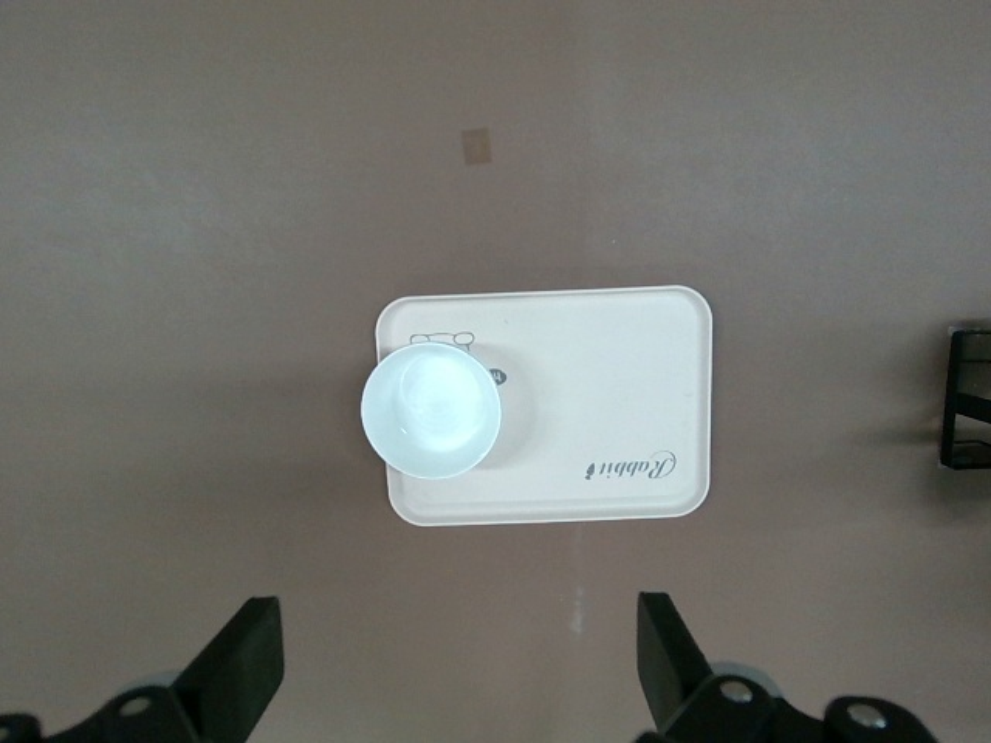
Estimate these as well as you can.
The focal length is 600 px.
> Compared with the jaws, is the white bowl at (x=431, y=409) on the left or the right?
left
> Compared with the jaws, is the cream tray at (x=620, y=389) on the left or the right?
right
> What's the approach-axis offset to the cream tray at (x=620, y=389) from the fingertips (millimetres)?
401 millimetres
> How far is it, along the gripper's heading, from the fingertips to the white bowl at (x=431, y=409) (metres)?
0.390 metres
